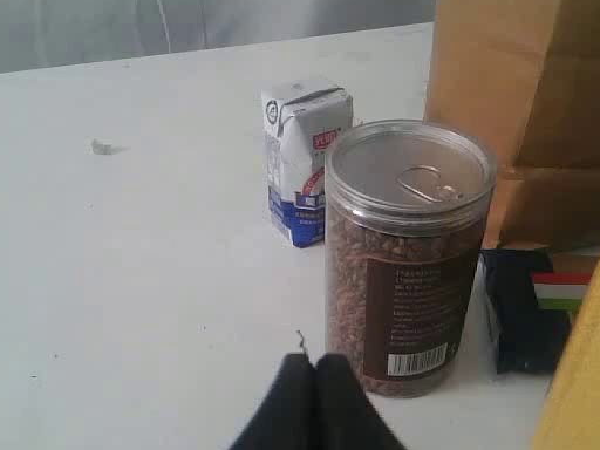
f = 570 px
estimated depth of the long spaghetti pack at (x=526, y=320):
31 cm
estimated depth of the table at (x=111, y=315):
35 cm
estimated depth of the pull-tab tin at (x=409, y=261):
24 cm
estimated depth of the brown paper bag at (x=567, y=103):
30 cm
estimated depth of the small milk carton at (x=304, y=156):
35 cm
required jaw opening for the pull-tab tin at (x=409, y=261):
7 cm
